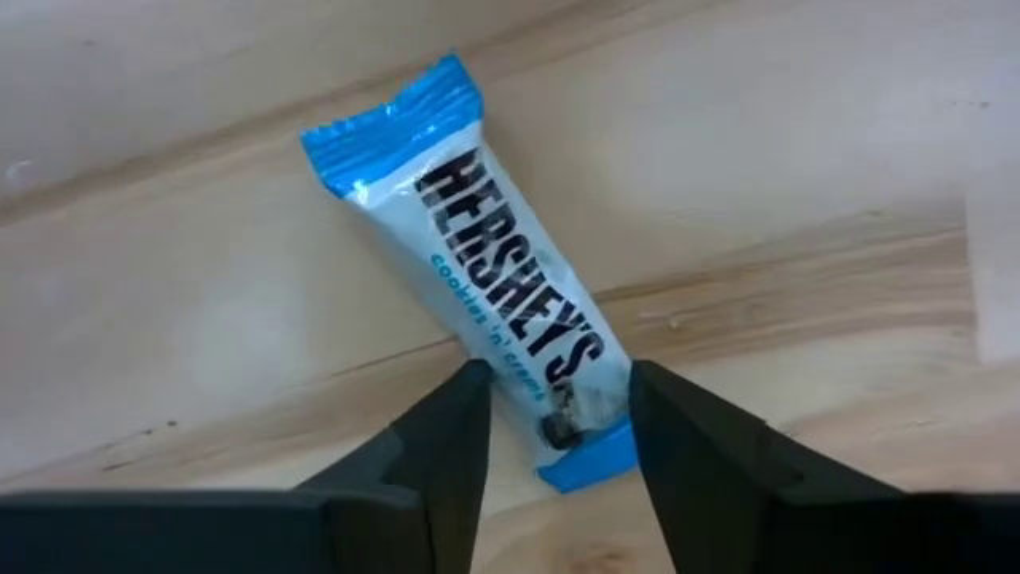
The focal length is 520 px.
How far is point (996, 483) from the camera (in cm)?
12.4
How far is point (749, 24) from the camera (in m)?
0.099
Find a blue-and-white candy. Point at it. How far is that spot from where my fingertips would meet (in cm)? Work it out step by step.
Where the fingertips would meet: at (562, 382), depth ≈ 11.0 cm
Blue-and-white candy: at (496, 273), depth ≈ 9.5 cm
Forward = object depth − fingertip depth = 9.5 − 11.0 = -1.5 cm
Right of the fingertips ≈ -1.3 cm
Down from the fingertips ≈ -2.2 cm
Distance = √(forward² + right² + down²) = √((-1.5)² + (-1.3)² + (-2.2)²) = 3.0 cm
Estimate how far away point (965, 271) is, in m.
0.111
